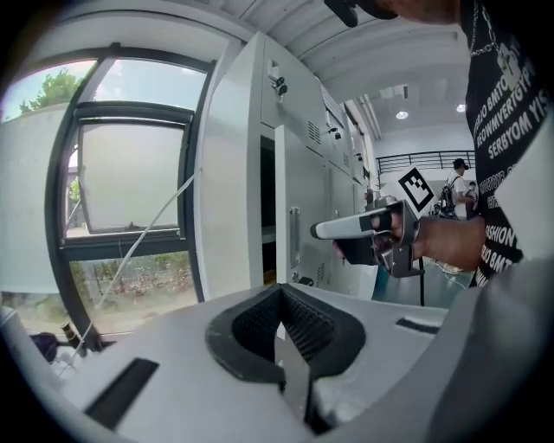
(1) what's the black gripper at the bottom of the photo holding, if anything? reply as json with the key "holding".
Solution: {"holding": null}
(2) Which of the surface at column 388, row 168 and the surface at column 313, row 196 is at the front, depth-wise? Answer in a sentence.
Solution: Looking at the surface at column 388, row 168 and the surface at column 313, row 196, what sits nearer the lens is the surface at column 313, row 196.
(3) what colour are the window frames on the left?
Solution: the window frames are dark, close to black.
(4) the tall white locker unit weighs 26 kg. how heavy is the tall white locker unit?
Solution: the tall white locker unit weighs 26 kg.
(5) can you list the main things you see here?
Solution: i can see a window, tall lockers, a person's arm with a hand-held device, a black and white square marker, a person in a cap in the background and a black gripper.
